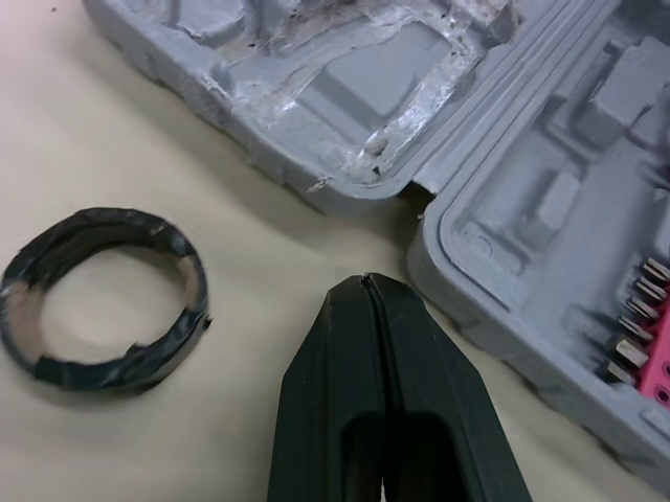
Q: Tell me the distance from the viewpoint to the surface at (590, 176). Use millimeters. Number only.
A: 143
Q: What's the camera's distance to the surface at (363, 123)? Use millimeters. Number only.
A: 129
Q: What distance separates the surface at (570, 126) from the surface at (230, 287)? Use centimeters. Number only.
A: 13.4
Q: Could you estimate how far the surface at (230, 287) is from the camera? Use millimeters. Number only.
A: 107
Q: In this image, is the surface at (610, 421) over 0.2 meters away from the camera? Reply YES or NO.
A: NO.
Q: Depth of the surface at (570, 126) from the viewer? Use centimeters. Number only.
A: 15.0
